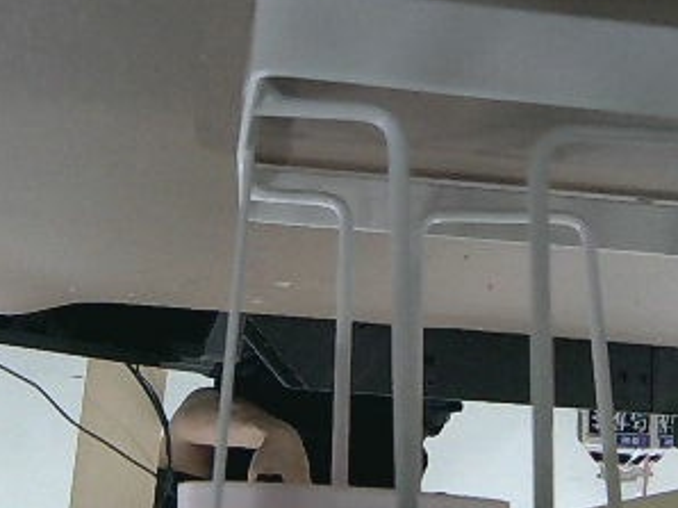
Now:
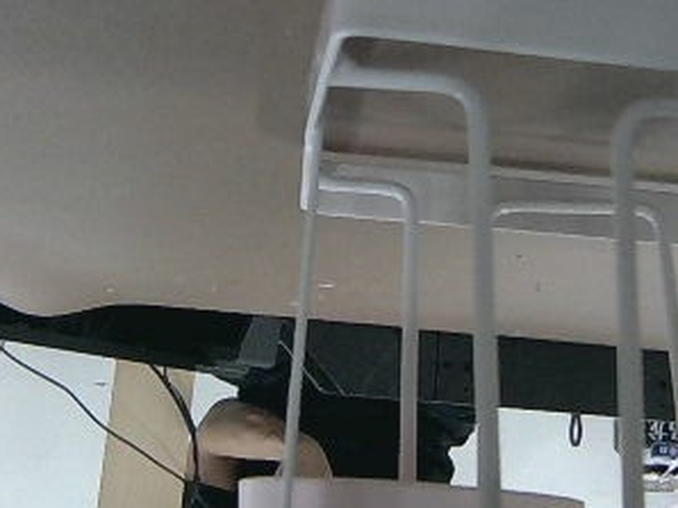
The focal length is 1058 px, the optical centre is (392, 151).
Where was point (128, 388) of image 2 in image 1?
[101, 385]
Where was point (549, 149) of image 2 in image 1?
[483, 164]
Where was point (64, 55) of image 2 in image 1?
out of view
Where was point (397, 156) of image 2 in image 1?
[336, 170]
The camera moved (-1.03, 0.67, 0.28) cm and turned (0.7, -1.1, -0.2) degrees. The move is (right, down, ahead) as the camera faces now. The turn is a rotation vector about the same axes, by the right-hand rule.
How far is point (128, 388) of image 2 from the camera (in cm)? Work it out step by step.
Same point in image 1: (101, 385)
Lens distortion: small
With the camera's turn undone = (101, 385) rotated by (-0.7, 1.1, 0.2) degrees = (121, 396)
Shift in y = 396 - 388 = 8 px, too small to triangulate
Estimated depth: about 124.0 cm
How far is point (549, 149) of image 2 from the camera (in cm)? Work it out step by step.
Same point in image 1: (483, 164)
Lens distortion: small
With the camera's turn undone = (483, 164) rotated by (-0.7, 1.1, 0.2) degrees = (503, 177)
Shift in x = 503 - 549 = -46 px
Pixels from centre = 503 - 392 = 111 px
Depth = (focal length * move right - pixels from centre * move ahead) / shift = (1058 * (-1.03) - 111 * 0.28) / (-46) = (-1089.74 - 31.08) / (-46) = -1120.82 / (-46) = 24.4 cm
